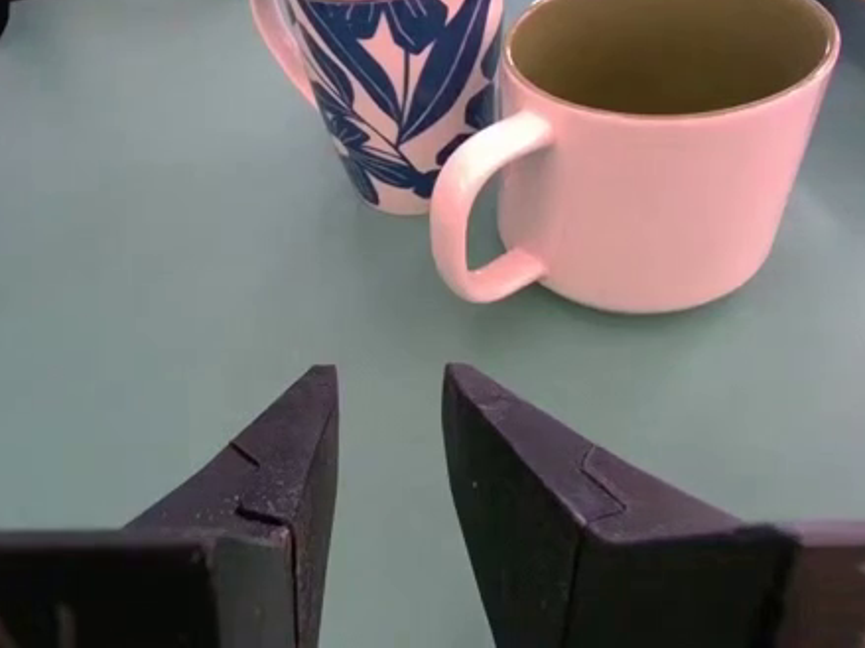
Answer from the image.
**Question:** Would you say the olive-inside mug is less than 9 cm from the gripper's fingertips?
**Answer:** no

